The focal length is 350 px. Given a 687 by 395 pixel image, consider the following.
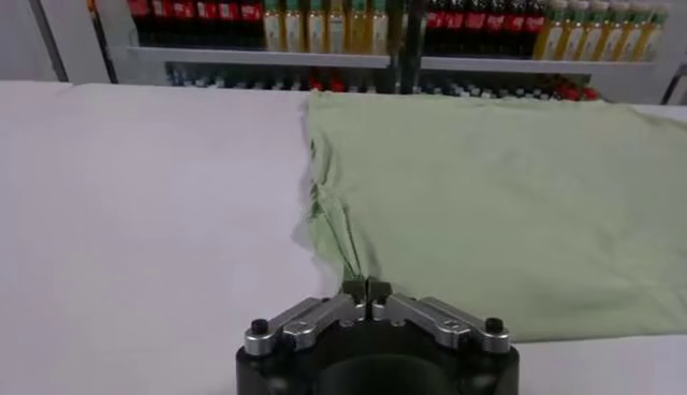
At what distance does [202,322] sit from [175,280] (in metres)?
0.049

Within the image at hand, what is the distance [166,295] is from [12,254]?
0.144m

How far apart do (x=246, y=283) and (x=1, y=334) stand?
0.162 m

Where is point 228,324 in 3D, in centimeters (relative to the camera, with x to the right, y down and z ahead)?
(-8.6, 9.1, 25.6)

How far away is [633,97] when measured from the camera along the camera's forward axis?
4.613ft

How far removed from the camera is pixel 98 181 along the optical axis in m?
0.372

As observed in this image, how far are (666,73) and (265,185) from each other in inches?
63.98

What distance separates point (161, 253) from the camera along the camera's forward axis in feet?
0.991

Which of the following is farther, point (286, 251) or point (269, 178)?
point (269, 178)

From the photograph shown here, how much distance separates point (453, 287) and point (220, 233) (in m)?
0.212

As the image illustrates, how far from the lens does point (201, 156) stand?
41.7 cm

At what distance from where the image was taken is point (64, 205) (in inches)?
13.40

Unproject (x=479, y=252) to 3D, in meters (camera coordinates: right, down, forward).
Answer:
(0.122, 0.049, 0.321)

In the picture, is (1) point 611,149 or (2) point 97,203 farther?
(1) point 611,149

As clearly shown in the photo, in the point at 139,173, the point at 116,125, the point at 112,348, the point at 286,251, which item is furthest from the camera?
the point at 116,125

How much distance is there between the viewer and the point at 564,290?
11.31 inches

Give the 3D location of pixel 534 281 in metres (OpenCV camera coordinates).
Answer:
(0.159, 0.069, 0.294)

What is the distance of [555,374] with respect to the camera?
0.240 m

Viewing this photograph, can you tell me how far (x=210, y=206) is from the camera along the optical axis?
13.88 inches

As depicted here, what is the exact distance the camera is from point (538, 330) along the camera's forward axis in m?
0.266

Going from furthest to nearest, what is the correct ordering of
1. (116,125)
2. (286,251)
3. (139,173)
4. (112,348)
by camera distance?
1. (116,125)
2. (139,173)
3. (286,251)
4. (112,348)

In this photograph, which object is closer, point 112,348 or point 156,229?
point 112,348

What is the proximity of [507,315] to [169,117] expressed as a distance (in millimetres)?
471
